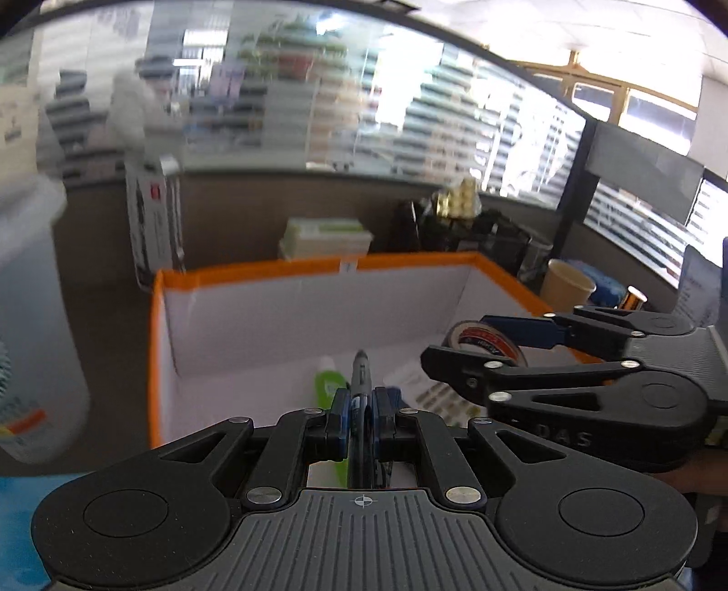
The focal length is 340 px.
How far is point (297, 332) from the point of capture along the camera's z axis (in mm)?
275

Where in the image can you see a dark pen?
(361, 373)

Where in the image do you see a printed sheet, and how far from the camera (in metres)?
(432, 393), 0.274 metres

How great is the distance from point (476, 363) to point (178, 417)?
0.696 ft

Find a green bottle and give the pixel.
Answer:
[326,387]

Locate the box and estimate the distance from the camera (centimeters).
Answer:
[319, 266], 24.7 centimeters

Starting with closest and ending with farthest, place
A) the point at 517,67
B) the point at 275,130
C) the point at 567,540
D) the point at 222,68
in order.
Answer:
the point at 567,540, the point at 222,68, the point at 275,130, the point at 517,67

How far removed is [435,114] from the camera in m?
0.38

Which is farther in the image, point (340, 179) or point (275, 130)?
point (340, 179)

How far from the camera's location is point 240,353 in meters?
0.26

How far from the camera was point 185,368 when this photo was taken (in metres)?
0.25

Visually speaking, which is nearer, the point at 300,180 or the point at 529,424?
the point at 529,424

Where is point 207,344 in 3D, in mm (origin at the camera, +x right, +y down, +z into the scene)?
(-122, 23, 242)

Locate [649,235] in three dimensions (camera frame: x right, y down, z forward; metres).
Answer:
(0.503, -0.139, 0.432)

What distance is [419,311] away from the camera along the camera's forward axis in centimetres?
32.7

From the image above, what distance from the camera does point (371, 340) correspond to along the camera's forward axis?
0.32 metres

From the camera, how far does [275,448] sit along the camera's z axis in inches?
3.13

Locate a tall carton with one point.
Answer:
[153, 227]

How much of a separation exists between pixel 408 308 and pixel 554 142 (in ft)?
1.47

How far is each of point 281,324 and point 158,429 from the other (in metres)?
0.15

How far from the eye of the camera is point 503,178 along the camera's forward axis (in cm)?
48.2
